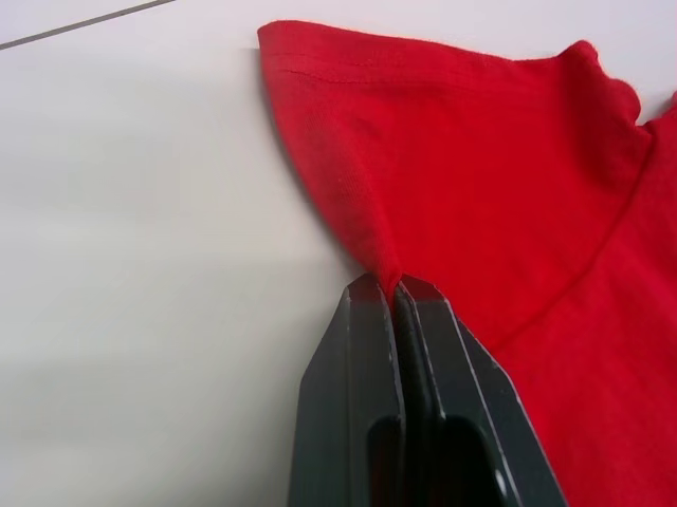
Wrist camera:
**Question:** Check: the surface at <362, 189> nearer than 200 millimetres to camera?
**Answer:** Yes

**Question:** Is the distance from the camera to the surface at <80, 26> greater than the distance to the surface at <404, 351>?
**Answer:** Yes

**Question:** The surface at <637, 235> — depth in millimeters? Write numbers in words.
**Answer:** One hundred twenty-three millimetres

